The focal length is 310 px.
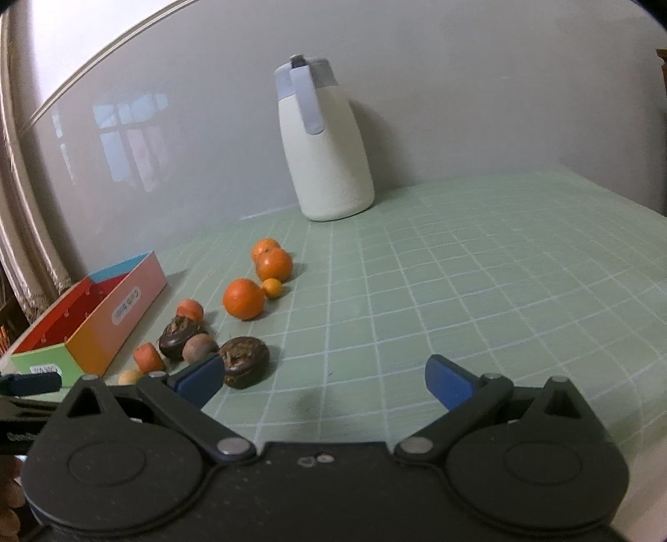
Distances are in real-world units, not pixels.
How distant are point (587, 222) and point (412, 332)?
0.924 feet

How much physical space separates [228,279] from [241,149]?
0.31 m

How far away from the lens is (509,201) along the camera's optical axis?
1.262 ft

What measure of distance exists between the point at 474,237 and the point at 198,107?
0.55 m

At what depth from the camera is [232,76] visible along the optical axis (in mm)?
477

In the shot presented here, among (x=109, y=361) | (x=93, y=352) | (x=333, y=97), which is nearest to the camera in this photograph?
(x=93, y=352)

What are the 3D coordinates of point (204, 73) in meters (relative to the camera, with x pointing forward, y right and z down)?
(0.472, -0.245, -0.417)

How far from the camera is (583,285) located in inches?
7.52

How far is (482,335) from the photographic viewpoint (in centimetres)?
19.0

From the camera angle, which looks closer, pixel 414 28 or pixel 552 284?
pixel 552 284

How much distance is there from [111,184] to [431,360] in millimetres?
785

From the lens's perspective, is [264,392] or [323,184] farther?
[323,184]

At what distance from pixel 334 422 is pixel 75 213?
34.80 inches

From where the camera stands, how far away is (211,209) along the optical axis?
0.61m

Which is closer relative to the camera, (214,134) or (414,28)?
(414,28)

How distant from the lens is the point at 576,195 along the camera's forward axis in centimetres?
34.6

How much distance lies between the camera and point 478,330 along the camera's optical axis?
0.643ft

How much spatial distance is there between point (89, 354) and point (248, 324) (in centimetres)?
18.2

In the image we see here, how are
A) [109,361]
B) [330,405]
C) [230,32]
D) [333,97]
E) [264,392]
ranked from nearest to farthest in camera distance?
[330,405] < [264,392] < [109,361] < [333,97] < [230,32]

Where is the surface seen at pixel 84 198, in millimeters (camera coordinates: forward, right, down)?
(607, -644, -226)

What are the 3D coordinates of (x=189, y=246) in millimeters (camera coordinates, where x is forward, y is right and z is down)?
(601, -290, -80)

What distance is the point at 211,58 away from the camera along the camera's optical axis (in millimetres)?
456

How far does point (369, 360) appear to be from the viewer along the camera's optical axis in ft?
0.67
